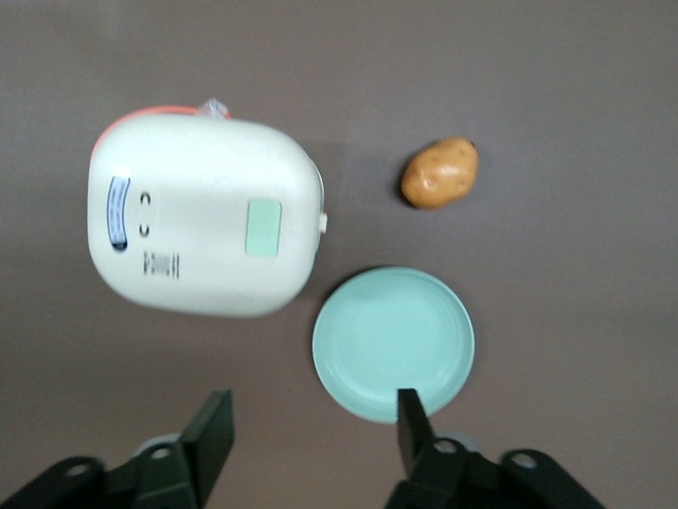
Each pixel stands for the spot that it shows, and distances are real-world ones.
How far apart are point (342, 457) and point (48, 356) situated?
414mm

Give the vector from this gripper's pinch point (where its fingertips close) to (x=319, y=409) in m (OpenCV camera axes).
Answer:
(-0.023, 0.151, 0.384)

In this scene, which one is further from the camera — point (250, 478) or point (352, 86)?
point (250, 478)

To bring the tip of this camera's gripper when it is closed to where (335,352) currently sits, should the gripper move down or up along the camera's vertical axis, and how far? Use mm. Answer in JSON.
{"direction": "down", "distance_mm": 70}

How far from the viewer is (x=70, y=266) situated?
0.517m

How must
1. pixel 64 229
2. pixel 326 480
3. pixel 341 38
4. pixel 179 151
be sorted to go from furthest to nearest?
pixel 326 480 > pixel 64 229 > pixel 341 38 > pixel 179 151

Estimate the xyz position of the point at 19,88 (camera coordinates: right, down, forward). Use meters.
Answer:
(-0.389, -0.200, 0.486)

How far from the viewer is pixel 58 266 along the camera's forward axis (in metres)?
0.517

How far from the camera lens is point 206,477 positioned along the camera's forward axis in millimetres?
116

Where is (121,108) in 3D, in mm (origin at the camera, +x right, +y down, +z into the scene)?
(-268, -176, 487)

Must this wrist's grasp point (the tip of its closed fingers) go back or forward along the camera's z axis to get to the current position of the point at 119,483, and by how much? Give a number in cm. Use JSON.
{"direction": "back", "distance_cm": 5.7}

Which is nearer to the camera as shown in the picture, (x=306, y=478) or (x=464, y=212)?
(x=464, y=212)

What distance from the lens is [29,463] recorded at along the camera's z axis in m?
0.558

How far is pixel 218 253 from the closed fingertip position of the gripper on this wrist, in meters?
0.196

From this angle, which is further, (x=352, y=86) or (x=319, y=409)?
(x=319, y=409)

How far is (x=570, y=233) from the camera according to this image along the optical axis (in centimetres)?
49.8

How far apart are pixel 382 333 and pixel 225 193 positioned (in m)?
0.286

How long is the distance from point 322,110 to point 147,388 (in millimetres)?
424

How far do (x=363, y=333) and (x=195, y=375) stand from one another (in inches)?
9.03

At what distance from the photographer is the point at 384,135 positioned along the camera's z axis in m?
0.486

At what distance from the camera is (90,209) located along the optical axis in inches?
12.75

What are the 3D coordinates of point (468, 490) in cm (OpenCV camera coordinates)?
(2.8, 5.3, 9.1)

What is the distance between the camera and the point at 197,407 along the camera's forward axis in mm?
541

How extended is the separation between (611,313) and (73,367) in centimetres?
70.2

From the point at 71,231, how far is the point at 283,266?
1.144ft

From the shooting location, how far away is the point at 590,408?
0.532 meters

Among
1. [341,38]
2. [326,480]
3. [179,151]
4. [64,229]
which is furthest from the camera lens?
[326,480]
